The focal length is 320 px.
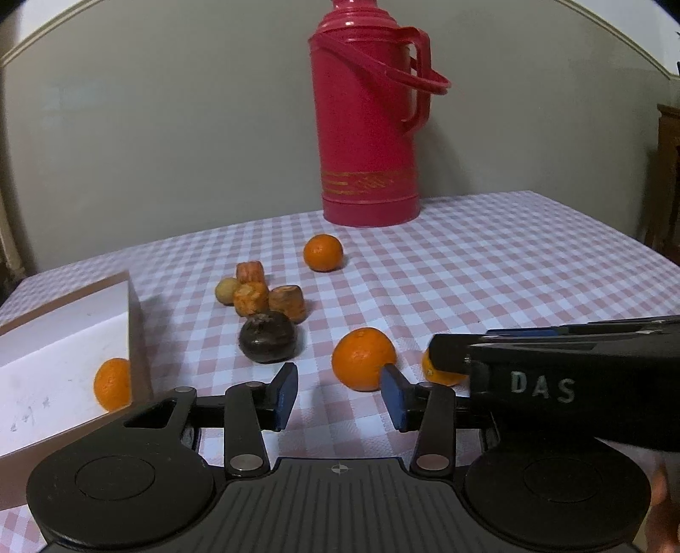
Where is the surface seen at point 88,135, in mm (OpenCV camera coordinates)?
(-472, -298, 404)

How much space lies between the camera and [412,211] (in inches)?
17.83

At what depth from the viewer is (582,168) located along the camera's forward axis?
603 millimetres

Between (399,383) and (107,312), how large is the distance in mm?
314

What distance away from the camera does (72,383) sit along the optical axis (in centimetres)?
19.4

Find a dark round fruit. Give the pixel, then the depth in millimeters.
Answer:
[267, 337], 210 millimeters

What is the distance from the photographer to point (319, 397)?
0.189 metres

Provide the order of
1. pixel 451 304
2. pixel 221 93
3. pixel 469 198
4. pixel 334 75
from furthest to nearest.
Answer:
pixel 469 198 > pixel 221 93 > pixel 334 75 > pixel 451 304

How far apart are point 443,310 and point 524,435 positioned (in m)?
0.197

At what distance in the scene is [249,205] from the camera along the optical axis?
53.8 cm

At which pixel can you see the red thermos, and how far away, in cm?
(365, 122), 37.3 cm

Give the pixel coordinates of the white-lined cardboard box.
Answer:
(63, 340)

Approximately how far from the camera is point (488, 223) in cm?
42.6

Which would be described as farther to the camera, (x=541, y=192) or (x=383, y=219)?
(x=541, y=192)

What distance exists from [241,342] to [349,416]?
93mm

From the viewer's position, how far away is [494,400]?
0.087 m

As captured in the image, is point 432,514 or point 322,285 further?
point 322,285

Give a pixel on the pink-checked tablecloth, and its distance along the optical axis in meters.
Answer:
[489, 273], 0.303 meters

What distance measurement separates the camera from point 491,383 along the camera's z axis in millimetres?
89

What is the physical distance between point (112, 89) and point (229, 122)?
256 mm

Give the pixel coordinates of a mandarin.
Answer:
[363, 359]

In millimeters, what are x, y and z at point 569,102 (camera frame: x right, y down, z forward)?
(569, -466, 514)
